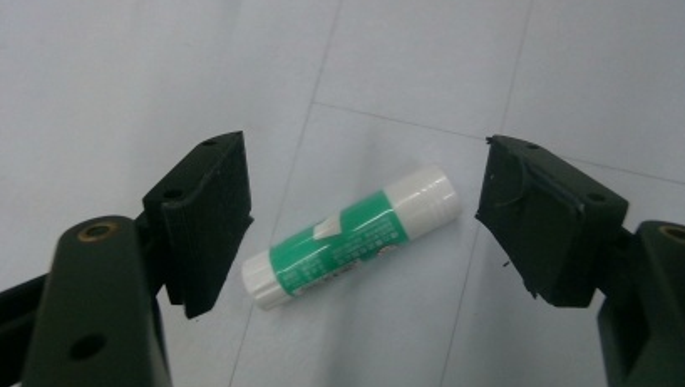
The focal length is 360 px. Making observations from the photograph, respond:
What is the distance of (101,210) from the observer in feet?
0.64

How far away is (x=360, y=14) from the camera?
18.7 cm

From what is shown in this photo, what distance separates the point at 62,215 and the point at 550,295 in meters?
0.23

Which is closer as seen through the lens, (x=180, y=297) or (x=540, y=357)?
(x=180, y=297)

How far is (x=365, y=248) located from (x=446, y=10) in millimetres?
125

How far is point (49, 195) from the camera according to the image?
0.662 ft

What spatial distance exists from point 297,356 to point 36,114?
0.20 m

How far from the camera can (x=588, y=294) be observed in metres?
0.08

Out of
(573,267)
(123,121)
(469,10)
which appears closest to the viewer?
(573,267)

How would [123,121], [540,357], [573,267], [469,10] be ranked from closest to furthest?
[573,267], [540,357], [469,10], [123,121]

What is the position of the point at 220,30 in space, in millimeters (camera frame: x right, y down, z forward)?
(-67, -89, 198)

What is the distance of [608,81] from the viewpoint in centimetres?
16.4

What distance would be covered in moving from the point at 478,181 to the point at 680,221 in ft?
0.27

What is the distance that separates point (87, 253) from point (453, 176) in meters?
0.14

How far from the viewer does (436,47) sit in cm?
17.9

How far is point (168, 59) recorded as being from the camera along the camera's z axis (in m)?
0.20

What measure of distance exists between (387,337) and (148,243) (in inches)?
4.81

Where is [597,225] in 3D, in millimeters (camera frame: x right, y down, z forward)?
(52, 6, 73)

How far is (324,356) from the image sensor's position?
0.17 metres

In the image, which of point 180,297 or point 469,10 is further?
point 469,10

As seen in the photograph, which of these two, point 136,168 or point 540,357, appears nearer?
point 540,357

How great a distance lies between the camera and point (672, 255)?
0.217 ft

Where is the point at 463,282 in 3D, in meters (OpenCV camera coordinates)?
(0.054, 0.040, 0.164)
